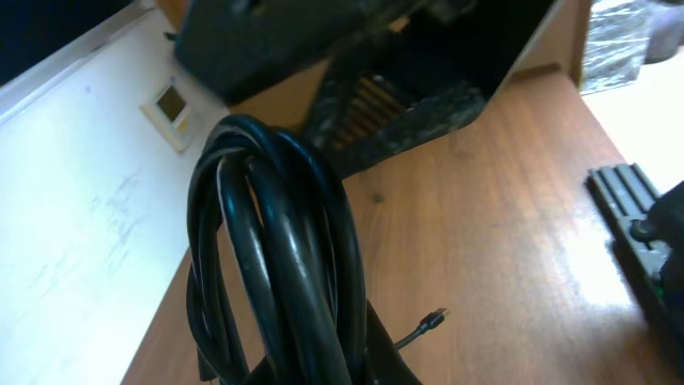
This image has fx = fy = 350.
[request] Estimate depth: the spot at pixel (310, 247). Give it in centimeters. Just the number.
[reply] 7
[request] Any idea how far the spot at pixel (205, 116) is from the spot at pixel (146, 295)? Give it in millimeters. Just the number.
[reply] 439
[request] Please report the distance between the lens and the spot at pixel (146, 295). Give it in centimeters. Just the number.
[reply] 63
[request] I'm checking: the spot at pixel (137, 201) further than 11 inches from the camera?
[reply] Yes.
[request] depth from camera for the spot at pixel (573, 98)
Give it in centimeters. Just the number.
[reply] 66
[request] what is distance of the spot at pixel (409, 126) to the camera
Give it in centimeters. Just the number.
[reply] 13
